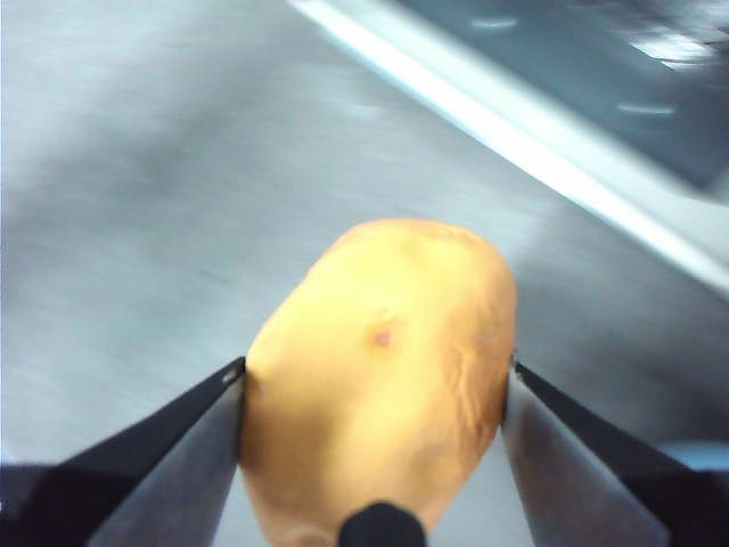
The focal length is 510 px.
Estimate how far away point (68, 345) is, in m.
0.307
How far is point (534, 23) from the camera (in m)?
0.221
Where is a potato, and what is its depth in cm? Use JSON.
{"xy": [378, 367], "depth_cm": 10.3}
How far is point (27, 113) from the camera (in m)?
0.362
